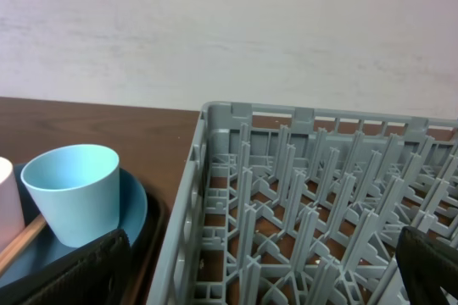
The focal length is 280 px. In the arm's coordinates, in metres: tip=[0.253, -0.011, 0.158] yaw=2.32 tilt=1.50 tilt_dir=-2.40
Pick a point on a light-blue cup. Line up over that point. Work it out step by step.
Light-blue cup: at (69, 178)
Spot straight below the gripper: below the picture
Offset right in the picture ≈ -0.184 m
Offset up in the picture ≈ 0.164 m
Picture right, in the arm's axes = (cos(yaw), sin(yaw)) = (cos(2.32), sin(2.32)) = (-0.681, 0.732)
Picture up, in the arm's axes = (-sin(yaw), cos(yaw)) = (-0.732, -0.681)
Move = offset right * picture right + offset up * picture up = -0.184 * (-0.681, 0.732) + 0.164 * (-0.732, -0.681) = (0.005, -0.246) m
New position = tip + move = (0.253, -0.011) + (0.005, -0.246) = (0.258, -0.257) m
Distance to move = sqrt(0.005^2 + (-0.246)^2) = 0.246 m
Lined up to begin with (within 0.02 m)? 0.246 >= 0.02, so no
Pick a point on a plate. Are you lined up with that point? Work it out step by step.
Plate: at (45, 250)
Spot straight below the gripper: below the picture
Offset right in the picture ≈ -0.194 m
Offset up in the picture ≈ 0.119 m
Picture right, in the arm's axes = (cos(yaw), sin(yaw)) = (cos(2.32), sin(2.32)) = (-0.681, 0.732)
Picture up, in the arm's axes = (-sin(yaw), cos(yaw)) = (-0.732, -0.681)
Move = offset right * picture right + offset up * picture up = -0.194 * (-0.681, 0.732) + 0.119 * (-0.732, -0.681) = (0.045, -0.223) m
New position = tip + move = (0.253, -0.011) + (0.045, -0.223) = (0.298, -0.234) m
Distance to move = sqrt(0.045^2 + (-0.223)^2) = 0.227 m
Lined up (within 0.02 m)? 0.227 >= 0.02, so no
